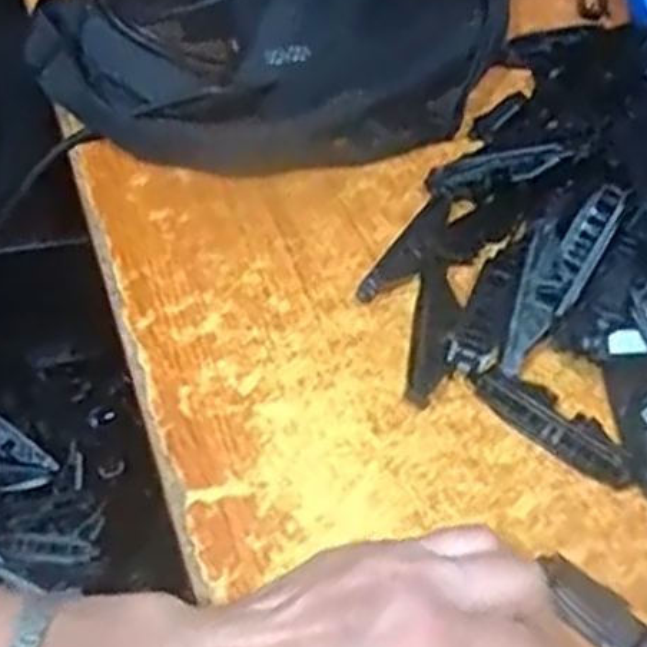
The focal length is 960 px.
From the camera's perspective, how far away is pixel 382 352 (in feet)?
1.49

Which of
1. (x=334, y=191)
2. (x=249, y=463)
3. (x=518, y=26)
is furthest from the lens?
(x=518, y=26)

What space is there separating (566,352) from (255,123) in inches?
8.02

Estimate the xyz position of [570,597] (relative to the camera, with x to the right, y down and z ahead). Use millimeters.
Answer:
(96, 107, 381)

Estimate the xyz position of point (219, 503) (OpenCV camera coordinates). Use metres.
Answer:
(-0.043, 0.074, 0.403)

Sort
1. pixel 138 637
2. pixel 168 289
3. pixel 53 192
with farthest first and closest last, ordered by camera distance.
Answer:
pixel 53 192
pixel 168 289
pixel 138 637

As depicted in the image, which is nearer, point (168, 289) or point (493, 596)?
point (493, 596)

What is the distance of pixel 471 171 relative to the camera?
49.8 centimetres

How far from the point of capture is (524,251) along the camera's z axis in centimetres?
45.6

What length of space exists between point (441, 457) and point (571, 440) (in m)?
0.06

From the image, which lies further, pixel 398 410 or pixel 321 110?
pixel 321 110

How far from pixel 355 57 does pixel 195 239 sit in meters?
0.14

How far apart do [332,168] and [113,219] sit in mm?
122

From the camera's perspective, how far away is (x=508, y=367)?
1.449 feet

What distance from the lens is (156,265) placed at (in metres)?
0.47

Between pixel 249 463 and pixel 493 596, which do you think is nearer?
pixel 493 596

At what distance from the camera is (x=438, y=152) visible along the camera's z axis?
0.53 m

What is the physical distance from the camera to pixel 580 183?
1.596ft

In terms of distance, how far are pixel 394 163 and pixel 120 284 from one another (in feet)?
0.54

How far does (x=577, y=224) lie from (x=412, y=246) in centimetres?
8.1

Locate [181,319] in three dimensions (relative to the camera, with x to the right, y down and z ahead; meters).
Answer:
(-0.067, -0.002, 0.454)

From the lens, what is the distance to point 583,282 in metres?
0.46

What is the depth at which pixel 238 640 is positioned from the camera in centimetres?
31.4
